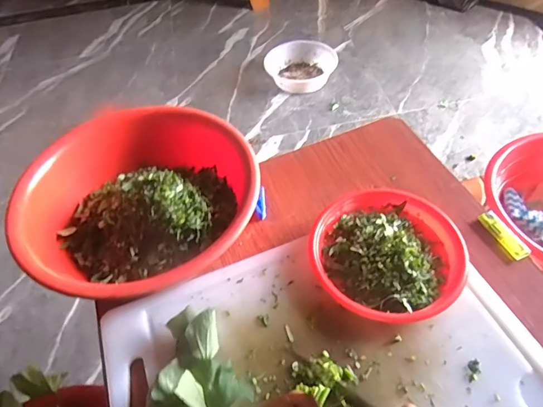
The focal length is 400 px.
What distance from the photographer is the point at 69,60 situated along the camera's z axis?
1.88 metres

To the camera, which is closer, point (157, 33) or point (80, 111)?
point (80, 111)

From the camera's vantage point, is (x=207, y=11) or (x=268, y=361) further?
(x=207, y=11)

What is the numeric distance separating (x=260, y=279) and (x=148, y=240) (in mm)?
160

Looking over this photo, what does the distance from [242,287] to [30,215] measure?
30.5 cm

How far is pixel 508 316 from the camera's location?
1.641ft

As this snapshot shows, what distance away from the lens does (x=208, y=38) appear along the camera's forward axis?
185.0 cm

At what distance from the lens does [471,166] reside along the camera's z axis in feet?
4.57

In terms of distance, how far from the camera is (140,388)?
18.80 inches

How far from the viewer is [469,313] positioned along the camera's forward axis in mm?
503

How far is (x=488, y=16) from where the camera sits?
216.2 cm

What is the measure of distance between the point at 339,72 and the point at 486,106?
0.61 metres

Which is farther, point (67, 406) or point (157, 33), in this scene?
point (157, 33)

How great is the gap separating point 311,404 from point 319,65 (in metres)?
1.56

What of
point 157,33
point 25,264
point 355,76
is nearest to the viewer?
point 25,264

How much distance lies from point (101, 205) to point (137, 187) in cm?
7.3

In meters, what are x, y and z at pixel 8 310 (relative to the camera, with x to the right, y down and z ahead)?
(-0.700, 0.284, 1.054)

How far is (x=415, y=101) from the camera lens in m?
1.67

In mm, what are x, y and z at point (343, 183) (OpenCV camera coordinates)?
(121, -34, 663)

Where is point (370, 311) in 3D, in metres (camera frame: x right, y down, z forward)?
(0.122, 0.134, 0.490)

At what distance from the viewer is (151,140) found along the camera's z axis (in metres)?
0.66

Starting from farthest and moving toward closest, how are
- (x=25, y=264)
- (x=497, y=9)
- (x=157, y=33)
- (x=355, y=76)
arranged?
(x=497, y=9) > (x=157, y=33) > (x=355, y=76) > (x=25, y=264)

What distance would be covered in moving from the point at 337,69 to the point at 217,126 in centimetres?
121.4
